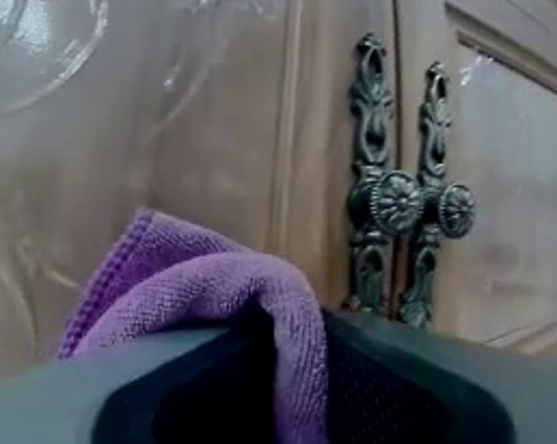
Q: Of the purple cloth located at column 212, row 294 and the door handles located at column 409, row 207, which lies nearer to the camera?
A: The purple cloth
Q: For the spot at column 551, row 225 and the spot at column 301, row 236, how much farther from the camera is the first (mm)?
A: 83 millimetres
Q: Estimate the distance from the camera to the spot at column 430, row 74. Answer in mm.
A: 138 millimetres
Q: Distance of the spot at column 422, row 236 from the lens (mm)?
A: 130 millimetres
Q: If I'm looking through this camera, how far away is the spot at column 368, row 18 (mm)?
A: 124 millimetres
